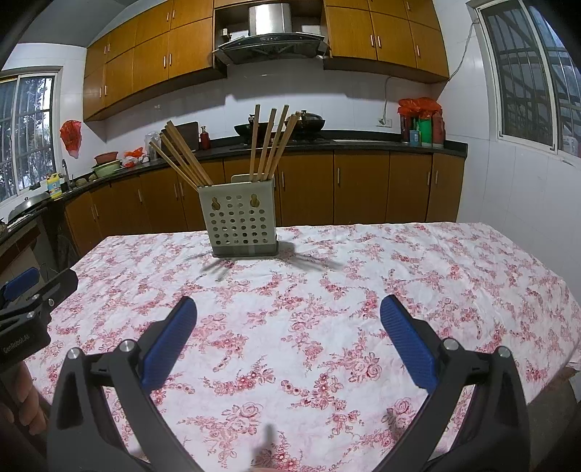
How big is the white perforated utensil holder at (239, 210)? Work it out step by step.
Physical span: about 15.7 cm
Edges: (235, 175), (240, 256)
Apparent span = sqrt((240 - 235)^2 + (256 - 175)^2) = 81 px
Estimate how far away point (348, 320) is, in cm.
26.5
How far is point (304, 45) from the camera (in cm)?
127.2
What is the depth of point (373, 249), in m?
0.425
